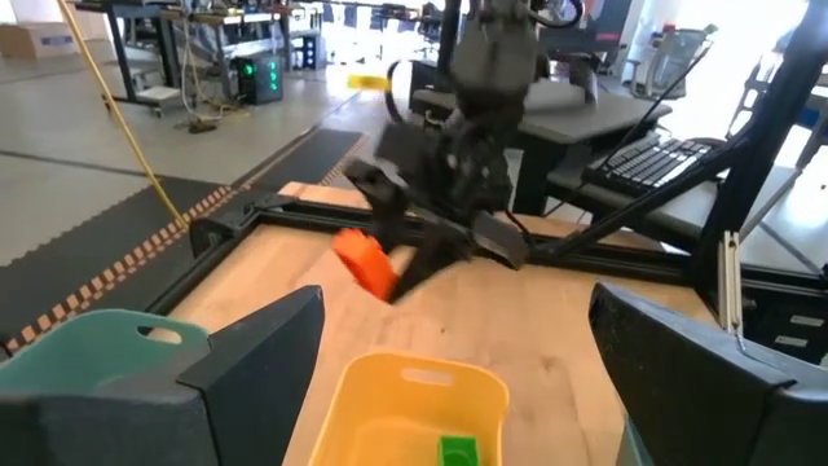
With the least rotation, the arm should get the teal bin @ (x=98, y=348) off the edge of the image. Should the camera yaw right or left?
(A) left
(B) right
(B) right
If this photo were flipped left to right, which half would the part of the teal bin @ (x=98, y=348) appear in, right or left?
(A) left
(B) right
(B) right
